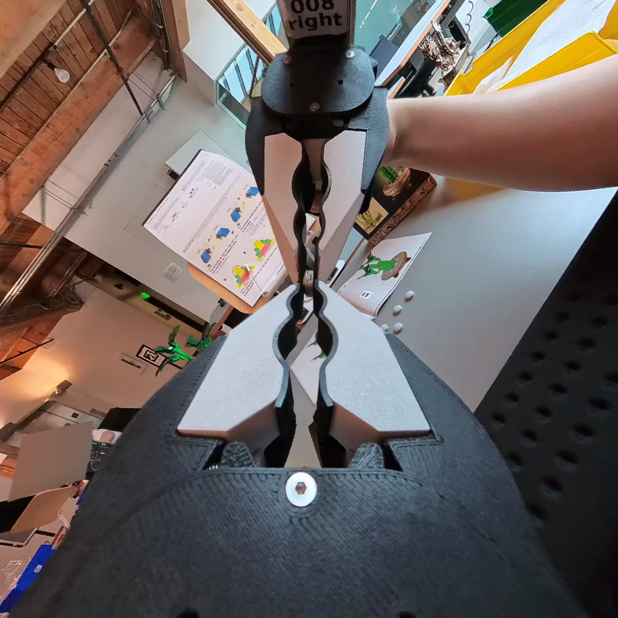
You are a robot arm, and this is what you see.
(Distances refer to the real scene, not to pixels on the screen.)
the spot at pixel (x=8, y=557)–the spot at pixel (x=275, y=140) distance: 648.9 cm
the spot at pixel (x=250, y=190) camera depth: 67.6 cm
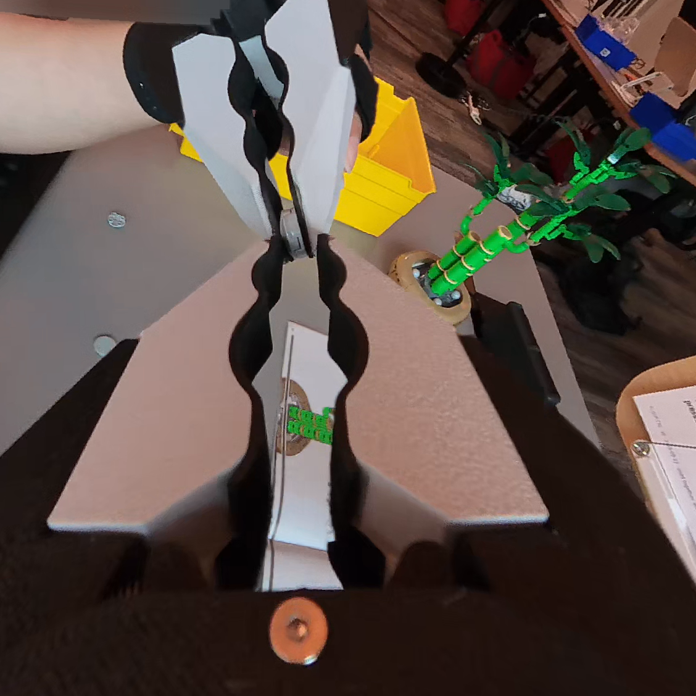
the spot at pixel (x=173, y=149)–the spot at pixel (x=416, y=458) distance: 53.3 cm
the spot at pixel (x=27, y=366) camera depth: 32.8 cm
